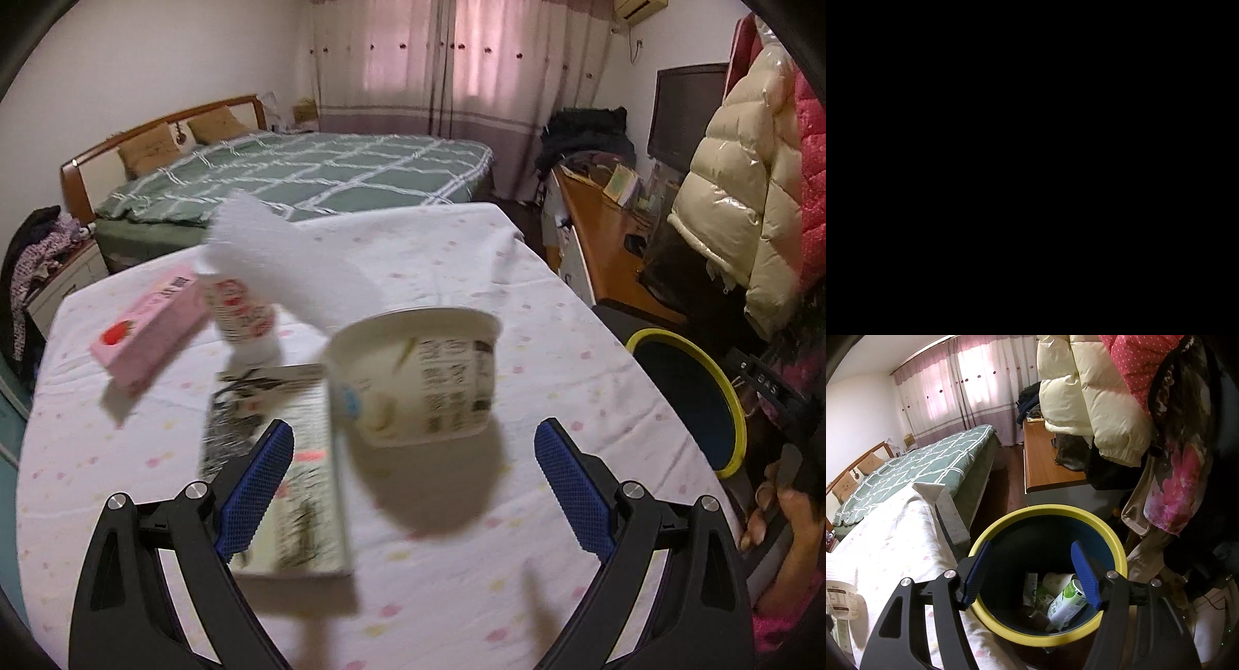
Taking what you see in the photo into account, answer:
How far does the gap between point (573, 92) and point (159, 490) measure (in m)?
3.338

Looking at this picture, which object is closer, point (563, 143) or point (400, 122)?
point (563, 143)

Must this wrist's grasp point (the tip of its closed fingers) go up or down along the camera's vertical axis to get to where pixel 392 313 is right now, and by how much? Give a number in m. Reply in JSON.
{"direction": "up", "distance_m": 0.045}

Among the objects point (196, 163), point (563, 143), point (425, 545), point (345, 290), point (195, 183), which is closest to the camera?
point (425, 545)

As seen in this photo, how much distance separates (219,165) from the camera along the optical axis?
59.15 inches

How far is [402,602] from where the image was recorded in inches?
4.56

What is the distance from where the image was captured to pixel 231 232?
0.447ft

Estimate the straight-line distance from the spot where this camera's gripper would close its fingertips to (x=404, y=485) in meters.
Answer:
0.057

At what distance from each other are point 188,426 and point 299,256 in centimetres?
13.9

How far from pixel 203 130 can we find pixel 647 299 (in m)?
2.810

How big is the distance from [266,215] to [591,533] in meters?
0.211

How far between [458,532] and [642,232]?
55.09 inches

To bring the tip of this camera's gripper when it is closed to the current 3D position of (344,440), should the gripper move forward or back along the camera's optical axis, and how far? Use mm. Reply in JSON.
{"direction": "forward", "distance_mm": 50}

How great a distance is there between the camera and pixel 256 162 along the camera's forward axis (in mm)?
1475

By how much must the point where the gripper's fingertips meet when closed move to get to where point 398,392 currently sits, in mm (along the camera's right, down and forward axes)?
(-5, -13, -1)

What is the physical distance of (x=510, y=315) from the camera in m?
0.271

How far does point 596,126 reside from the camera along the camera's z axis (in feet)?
5.634

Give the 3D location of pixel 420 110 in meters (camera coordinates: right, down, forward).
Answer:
(0.093, -2.139, 2.394)

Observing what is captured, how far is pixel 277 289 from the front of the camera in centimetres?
15.0

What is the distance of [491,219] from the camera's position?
0.376 meters

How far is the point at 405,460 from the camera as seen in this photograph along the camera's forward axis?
0.174 meters

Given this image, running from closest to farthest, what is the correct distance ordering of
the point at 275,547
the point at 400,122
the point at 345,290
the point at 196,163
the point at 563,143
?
1. the point at 275,547
2. the point at 345,290
3. the point at 196,163
4. the point at 563,143
5. the point at 400,122

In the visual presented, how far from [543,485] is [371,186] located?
3.607 feet

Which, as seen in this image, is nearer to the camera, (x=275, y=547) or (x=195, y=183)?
(x=275, y=547)

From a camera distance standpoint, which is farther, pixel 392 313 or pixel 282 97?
pixel 282 97

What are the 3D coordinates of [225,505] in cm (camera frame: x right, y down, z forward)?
(-4.7, 4.2, 6.3)

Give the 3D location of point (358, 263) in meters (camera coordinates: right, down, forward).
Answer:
(-0.051, -0.075, 0.308)
